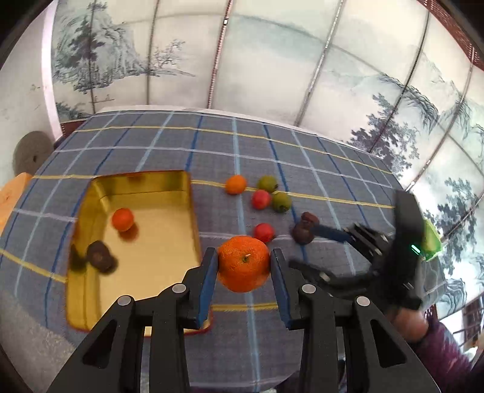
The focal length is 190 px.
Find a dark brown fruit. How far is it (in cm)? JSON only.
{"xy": [98, 254], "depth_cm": 18.8}
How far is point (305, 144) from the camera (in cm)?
57.1
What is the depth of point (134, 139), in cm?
40.5
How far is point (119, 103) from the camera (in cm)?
96.0
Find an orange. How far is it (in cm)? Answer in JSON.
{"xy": [244, 265], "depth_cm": 10.7}
